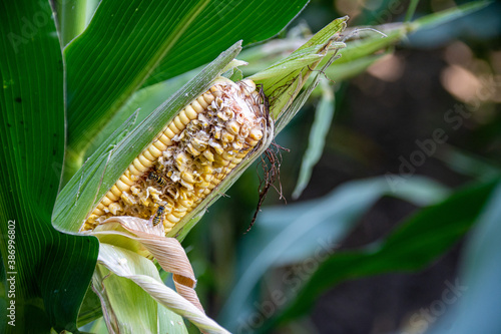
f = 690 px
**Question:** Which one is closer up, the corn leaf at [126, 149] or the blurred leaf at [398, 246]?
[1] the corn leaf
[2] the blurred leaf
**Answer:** [1]

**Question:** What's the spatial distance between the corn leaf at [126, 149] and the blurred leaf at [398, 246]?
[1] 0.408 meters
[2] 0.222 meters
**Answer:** [1]

